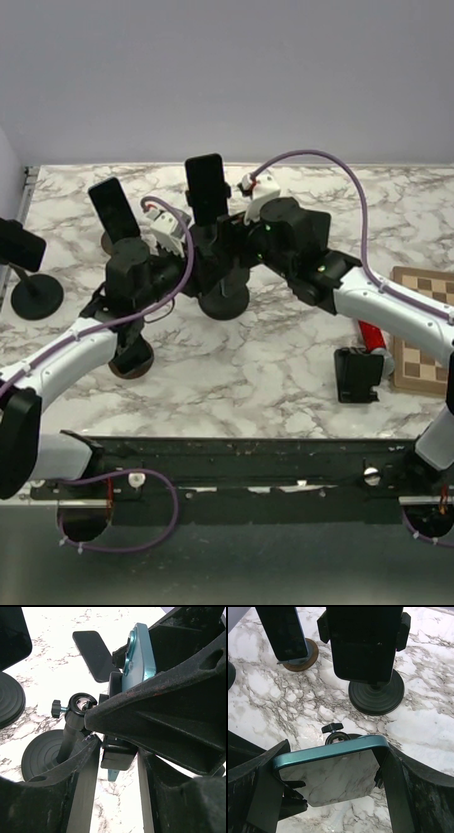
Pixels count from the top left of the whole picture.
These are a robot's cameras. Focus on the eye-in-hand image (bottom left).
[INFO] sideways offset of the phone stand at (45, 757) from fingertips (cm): left: 12
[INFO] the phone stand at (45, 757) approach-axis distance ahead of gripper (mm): 57
